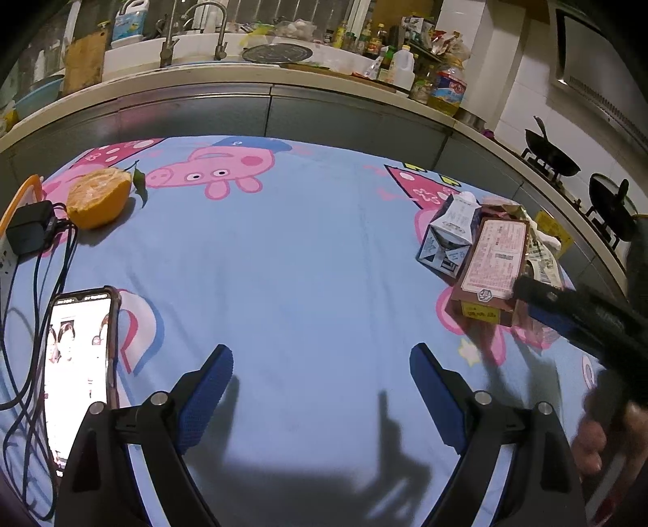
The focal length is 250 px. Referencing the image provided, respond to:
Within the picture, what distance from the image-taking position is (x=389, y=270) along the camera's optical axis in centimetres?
22.2

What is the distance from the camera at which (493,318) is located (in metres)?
0.17

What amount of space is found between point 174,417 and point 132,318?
11.3cm

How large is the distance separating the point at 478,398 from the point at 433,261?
182mm

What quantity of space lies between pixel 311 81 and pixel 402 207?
480mm

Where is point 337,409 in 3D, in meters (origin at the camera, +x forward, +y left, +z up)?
(0.138, -0.011, -0.080)

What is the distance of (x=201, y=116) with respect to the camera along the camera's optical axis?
455mm

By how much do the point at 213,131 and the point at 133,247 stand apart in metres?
0.48

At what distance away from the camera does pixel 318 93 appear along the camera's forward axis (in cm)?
53.3

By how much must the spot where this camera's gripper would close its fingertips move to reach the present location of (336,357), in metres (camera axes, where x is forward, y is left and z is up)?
(0.029, -0.011, -0.018)

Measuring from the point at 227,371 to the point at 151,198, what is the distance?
226mm

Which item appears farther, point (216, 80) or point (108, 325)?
point (216, 80)

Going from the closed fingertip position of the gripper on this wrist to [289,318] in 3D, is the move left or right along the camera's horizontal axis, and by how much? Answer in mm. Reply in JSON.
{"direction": "left", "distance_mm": 21}

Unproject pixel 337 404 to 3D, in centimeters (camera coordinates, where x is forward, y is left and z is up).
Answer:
(14.0, -1.1, -7.8)

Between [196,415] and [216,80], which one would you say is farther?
[216,80]

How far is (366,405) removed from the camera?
0.14 metres

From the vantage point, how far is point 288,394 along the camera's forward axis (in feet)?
0.45

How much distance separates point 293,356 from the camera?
6.06 inches

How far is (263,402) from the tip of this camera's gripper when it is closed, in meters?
0.05

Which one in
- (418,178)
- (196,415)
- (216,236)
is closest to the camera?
(196,415)

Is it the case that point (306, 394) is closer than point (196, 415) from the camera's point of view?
No

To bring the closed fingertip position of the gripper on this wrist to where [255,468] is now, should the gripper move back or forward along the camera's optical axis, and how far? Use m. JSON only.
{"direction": "back", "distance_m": 0.026}

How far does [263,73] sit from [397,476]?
718mm

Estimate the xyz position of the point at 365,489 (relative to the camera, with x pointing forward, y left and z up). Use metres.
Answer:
(0.106, -0.027, -0.124)

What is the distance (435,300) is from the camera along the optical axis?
0.690 ft

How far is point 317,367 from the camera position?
0.15 metres

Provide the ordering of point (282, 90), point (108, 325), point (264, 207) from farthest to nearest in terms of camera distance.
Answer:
point (282, 90) → point (264, 207) → point (108, 325)
